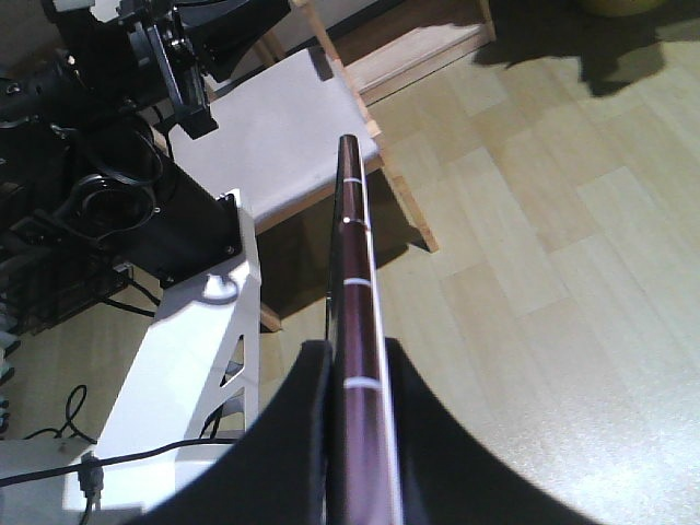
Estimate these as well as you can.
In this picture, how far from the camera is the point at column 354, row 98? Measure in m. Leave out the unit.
1.148

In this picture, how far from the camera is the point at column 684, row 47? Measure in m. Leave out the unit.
1.464

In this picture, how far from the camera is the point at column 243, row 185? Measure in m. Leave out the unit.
1.119

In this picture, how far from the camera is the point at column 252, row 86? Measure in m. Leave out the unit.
1.310

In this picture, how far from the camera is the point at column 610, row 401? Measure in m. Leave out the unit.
1.041

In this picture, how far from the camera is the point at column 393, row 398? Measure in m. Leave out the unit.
0.089

